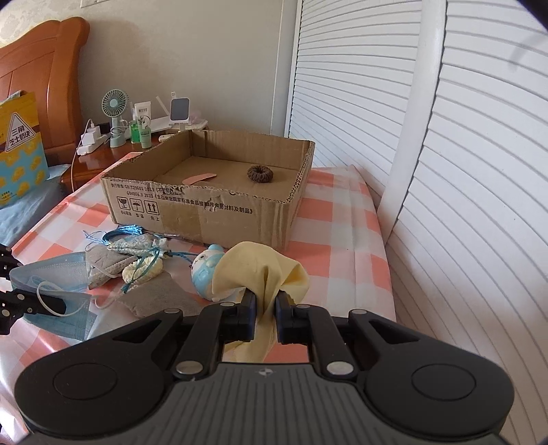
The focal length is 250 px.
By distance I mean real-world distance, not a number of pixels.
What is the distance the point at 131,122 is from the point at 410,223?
87.4 cm

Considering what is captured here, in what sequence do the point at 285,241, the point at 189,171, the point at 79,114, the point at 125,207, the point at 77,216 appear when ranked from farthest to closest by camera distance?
1. the point at 79,114
2. the point at 189,171
3. the point at 77,216
4. the point at 125,207
5. the point at 285,241

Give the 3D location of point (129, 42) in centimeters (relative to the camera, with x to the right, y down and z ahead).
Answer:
(-53.9, -76.3, 68.8)

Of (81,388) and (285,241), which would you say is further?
(285,241)

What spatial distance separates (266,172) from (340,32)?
0.468 m

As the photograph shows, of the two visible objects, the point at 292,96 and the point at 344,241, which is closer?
the point at 344,241

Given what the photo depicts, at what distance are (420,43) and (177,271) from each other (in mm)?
441

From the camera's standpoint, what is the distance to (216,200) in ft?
0.846

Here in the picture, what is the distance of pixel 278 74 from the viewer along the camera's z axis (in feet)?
2.938

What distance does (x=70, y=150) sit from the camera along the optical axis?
0.695 meters

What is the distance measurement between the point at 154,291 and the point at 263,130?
98.9 centimetres

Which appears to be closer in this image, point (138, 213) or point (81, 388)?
point (81, 388)

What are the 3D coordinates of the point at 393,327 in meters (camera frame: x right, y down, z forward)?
(0.043, 0.031, 0.074)

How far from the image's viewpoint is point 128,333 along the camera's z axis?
0.223ft

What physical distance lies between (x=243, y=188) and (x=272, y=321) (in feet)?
0.963

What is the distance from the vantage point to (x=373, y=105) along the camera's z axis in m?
0.438

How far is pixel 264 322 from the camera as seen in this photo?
0.419 ft

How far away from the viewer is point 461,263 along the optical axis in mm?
240

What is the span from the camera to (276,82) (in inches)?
36.15

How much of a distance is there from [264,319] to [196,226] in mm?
184

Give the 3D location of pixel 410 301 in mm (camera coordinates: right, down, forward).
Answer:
(222, 102, 338)

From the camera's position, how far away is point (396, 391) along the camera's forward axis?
4.5 centimetres

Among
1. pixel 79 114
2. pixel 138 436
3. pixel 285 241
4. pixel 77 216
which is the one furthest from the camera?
pixel 79 114
